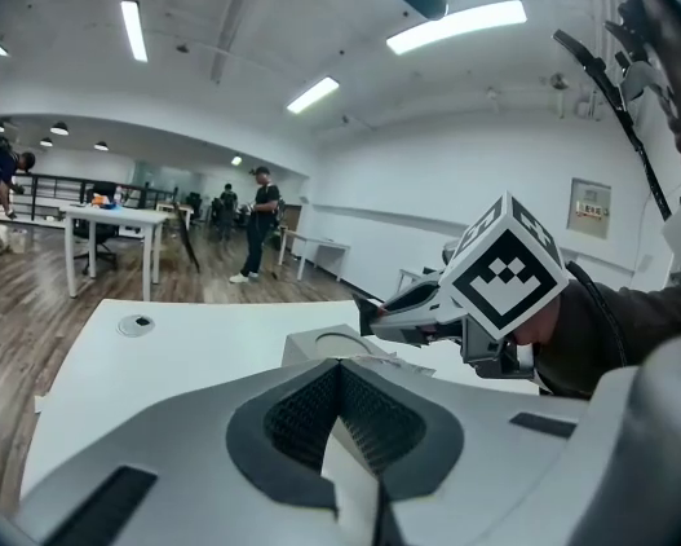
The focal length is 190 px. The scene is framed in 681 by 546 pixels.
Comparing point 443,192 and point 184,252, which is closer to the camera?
point 443,192

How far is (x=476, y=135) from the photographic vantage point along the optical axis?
6.084 feet

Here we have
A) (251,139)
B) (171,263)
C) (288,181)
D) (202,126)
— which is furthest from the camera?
(288,181)

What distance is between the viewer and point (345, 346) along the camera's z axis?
0.882 ft

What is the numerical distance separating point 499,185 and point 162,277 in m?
3.93

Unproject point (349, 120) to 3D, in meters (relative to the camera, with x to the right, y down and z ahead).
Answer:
(0.175, -2.722, 2.949)

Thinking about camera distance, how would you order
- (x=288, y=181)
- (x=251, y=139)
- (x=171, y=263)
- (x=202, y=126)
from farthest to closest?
1. (x=288, y=181)
2. (x=251, y=139)
3. (x=202, y=126)
4. (x=171, y=263)

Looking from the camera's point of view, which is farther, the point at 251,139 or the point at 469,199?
the point at 251,139

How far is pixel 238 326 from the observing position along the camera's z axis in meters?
0.34

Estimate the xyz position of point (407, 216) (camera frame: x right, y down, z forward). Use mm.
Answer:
(982, -814, 2703)

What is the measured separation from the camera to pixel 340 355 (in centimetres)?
24.4

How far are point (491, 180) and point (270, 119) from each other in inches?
160.55

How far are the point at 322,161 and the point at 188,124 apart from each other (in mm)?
2923

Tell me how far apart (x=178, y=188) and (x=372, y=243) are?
506.6 centimetres

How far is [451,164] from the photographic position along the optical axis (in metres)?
2.15

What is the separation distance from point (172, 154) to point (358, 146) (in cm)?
449.2

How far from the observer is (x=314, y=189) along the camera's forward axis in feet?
14.31

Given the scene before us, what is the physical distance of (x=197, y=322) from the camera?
305 millimetres

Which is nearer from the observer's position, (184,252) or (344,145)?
(184,252)

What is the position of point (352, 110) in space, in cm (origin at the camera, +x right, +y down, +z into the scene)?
(21.7, -282.1, 278.5)

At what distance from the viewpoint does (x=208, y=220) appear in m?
4.72

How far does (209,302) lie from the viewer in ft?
5.44

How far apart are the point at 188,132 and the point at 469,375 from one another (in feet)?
15.17
